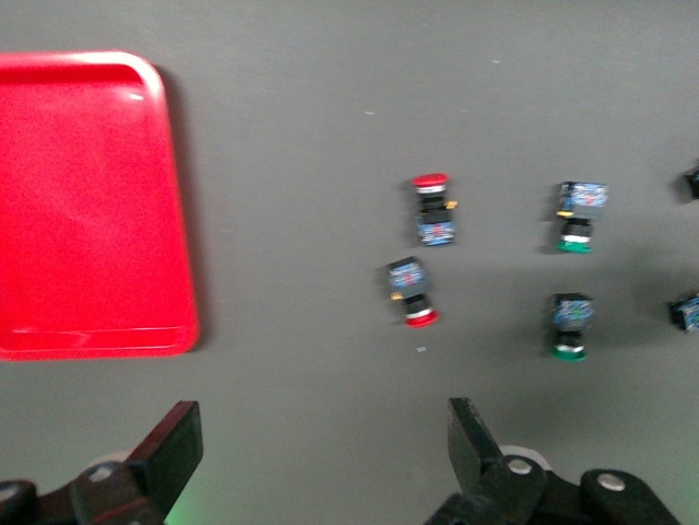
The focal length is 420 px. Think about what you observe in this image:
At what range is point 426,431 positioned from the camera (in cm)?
55.8

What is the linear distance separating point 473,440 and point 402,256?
1.259 ft

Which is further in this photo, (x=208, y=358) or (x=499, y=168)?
(x=208, y=358)

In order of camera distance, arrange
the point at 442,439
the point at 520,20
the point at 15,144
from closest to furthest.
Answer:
the point at 520,20 < the point at 15,144 < the point at 442,439

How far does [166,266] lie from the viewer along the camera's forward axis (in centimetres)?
50.0

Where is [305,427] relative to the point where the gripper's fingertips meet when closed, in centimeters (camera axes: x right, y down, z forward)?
(-5.3, 14.9, 39.4)

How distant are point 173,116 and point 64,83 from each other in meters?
0.12

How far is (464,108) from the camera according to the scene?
454mm

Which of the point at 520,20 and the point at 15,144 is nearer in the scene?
the point at 520,20

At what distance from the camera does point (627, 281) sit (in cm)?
50.3

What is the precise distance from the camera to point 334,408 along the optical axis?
55.0cm

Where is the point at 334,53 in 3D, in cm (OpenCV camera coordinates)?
(-1.9, -22.4, 44.0)

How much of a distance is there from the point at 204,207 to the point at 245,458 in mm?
340

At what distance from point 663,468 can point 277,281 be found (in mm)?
576

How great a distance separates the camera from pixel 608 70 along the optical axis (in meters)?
0.44

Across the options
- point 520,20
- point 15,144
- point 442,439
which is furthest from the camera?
point 442,439

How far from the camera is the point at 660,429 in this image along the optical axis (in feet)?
1.82

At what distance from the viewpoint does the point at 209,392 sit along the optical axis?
1.787ft

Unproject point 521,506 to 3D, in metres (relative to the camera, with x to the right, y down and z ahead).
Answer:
(0.036, 0.051, 0.090)

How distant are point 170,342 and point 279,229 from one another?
192 millimetres

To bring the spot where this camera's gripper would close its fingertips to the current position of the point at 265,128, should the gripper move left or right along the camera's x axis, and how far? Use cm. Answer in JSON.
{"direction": "left", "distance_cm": 8.4}

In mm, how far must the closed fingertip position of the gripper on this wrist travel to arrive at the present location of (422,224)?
330

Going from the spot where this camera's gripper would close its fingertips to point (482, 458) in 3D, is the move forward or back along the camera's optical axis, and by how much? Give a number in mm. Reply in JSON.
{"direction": "back", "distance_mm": 51}

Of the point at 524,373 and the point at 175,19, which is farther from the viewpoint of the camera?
the point at 524,373

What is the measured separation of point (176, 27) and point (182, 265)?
253 mm

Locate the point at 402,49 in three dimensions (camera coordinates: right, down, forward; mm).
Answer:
(52, -227, 439)

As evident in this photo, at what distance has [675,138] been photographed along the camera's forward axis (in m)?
0.46
